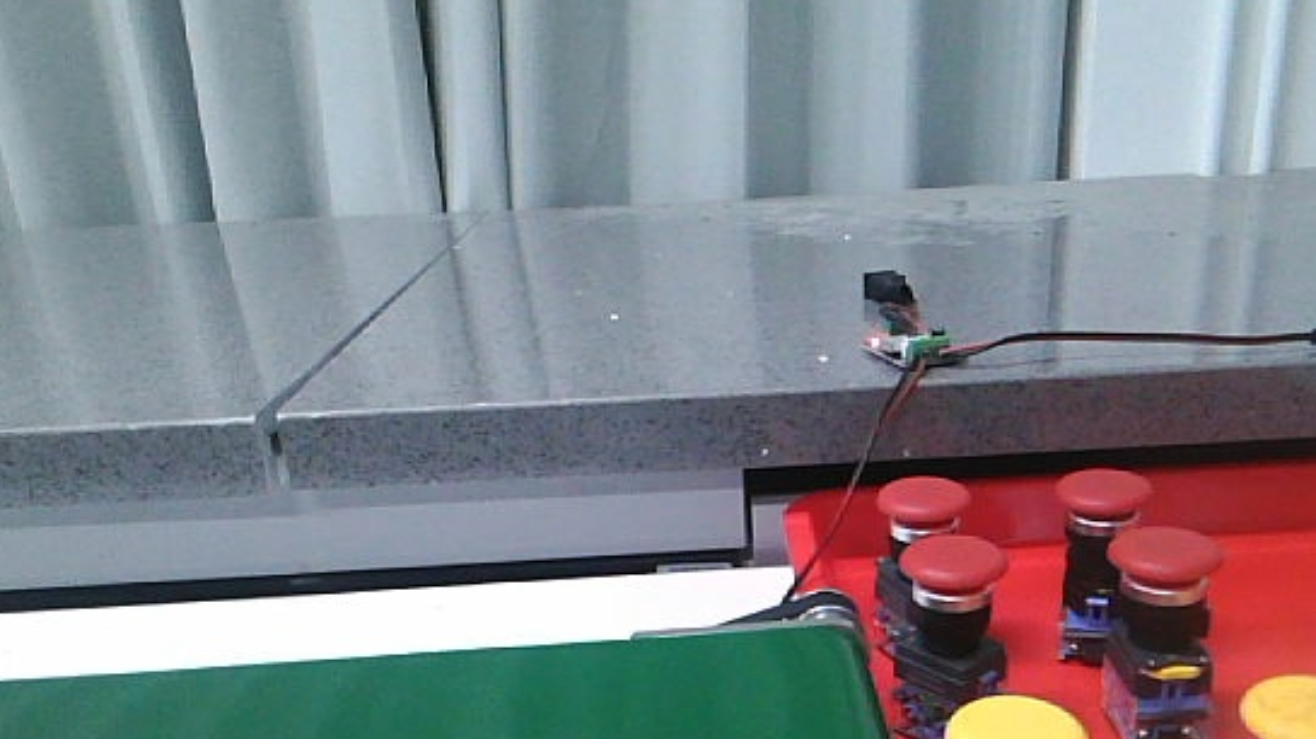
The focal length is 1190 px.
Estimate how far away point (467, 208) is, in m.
1.145
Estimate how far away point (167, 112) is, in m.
1.123
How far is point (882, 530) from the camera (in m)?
0.594
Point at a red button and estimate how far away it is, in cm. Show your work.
Location: (947, 563)
Edge pixels: (901, 565), (1005, 565)
Span in pixels = 1005 - 901 = 104 px
Real span ≈ 3.6 cm
Distance = focal length × real span / span in pixels = 1190 × 3.6 / 104 = 41.2 cm
